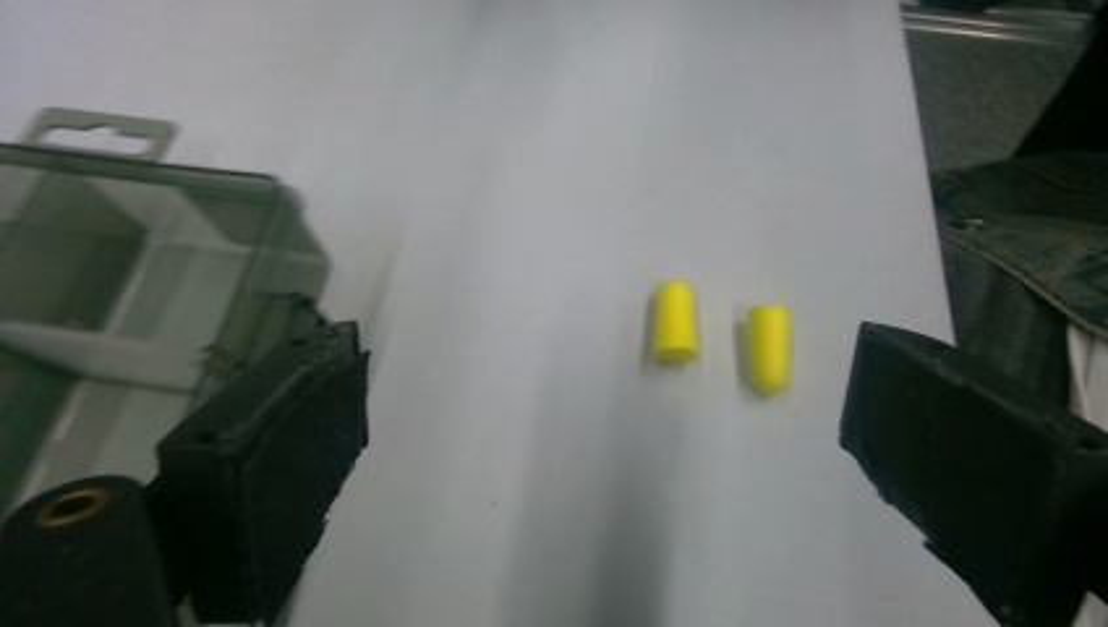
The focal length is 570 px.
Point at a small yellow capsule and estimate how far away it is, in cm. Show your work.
Location: (766, 320)
Opposite edges: (769, 306), (769, 393)
Size in the image = 393 - 306 = 87 px
Actual size ≈ 2.5 cm
Depth = focal length × actual size / size in the image = 570 × 2.5 / 87 = 16.4 cm
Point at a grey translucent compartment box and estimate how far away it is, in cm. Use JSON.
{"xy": [163, 259], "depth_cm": 18.2}
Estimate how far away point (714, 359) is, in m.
0.173
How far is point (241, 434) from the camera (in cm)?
6.3
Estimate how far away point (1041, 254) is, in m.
0.265
